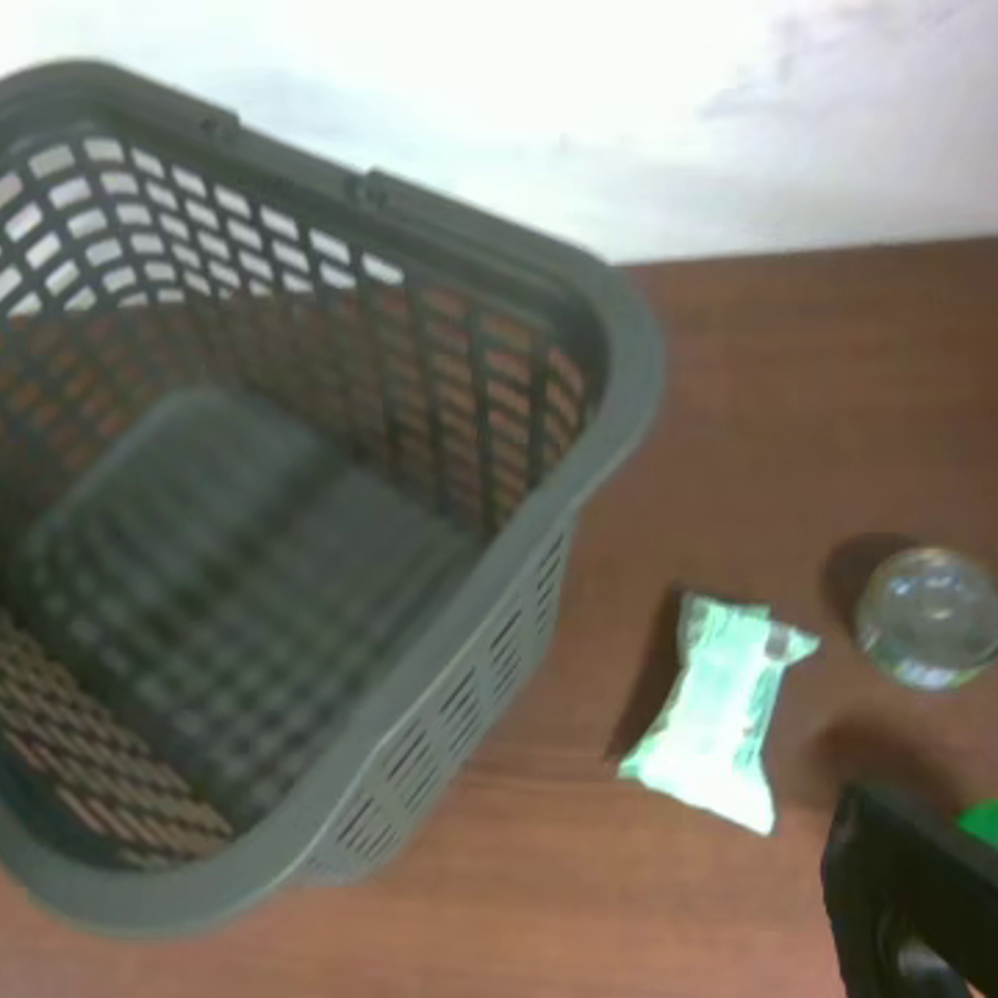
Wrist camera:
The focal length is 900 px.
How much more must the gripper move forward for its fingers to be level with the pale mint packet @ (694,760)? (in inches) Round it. Roughly 12 in.
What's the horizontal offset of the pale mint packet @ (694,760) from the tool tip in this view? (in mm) 173 mm right.
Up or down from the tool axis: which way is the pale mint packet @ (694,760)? Down.
